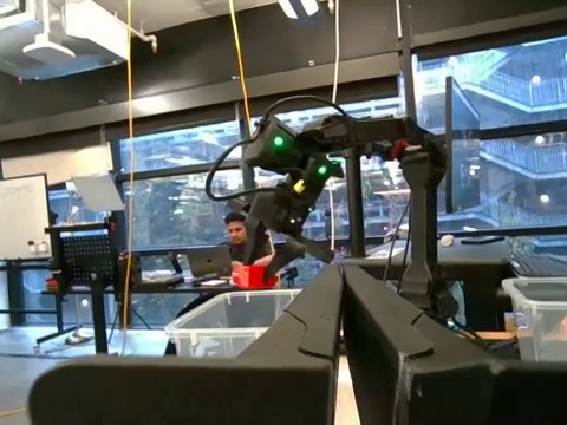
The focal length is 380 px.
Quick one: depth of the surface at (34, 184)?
It's about 3.34 meters away.
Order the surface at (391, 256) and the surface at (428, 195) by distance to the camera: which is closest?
The surface at (428, 195), I think.
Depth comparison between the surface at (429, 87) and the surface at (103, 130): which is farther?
That's the surface at (103, 130).
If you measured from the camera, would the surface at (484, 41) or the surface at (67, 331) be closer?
The closer one is the surface at (484, 41).
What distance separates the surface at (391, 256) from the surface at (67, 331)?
They're about 3.58 meters apart.
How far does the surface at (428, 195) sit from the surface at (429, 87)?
I get 2.74 meters.
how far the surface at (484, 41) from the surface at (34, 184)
It's about 3.91 meters.
